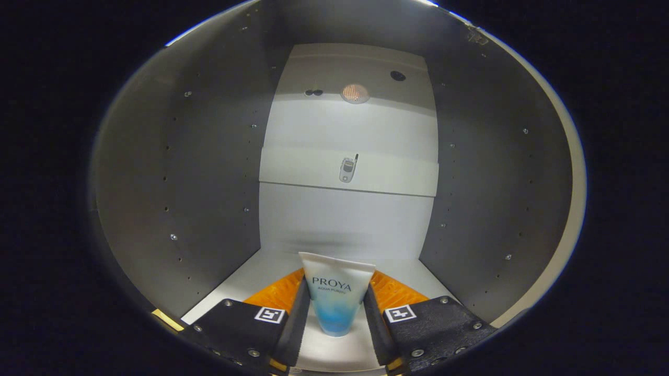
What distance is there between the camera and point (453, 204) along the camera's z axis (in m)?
0.235

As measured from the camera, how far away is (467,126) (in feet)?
0.627

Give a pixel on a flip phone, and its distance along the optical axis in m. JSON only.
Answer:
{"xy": [347, 169], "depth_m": 0.292}

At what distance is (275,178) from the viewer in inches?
11.55

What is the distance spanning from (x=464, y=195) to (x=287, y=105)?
0.365 meters

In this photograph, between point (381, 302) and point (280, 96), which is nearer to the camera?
point (381, 302)

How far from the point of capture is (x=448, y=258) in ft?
0.720

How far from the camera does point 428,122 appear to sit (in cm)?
28.6

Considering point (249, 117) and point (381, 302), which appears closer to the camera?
point (381, 302)

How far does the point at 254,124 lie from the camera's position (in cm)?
24.6

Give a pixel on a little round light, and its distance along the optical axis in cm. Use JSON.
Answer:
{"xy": [356, 93], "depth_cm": 28.5}

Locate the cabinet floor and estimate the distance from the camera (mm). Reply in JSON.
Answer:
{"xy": [250, 279], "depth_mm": 211}

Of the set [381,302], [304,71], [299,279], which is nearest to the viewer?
[381,302]

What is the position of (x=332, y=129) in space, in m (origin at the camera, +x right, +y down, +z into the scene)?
(-0.011, -0.136, 0.288)

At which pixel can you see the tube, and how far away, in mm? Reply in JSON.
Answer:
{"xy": [336, 294], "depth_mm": 107}

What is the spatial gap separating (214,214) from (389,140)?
0.311 metres

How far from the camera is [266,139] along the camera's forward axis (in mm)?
290

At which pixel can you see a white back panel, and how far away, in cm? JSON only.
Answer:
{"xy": [345, 219], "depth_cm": 30.1}

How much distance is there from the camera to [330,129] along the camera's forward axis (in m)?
0.288

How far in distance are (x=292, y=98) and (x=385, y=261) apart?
16.37 inches

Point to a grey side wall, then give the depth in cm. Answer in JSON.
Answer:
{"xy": [204, 182], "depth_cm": 15.5}

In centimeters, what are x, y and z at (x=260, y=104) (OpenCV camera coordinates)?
(-14.1, -18.5, 24.3)

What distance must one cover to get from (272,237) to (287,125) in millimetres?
248
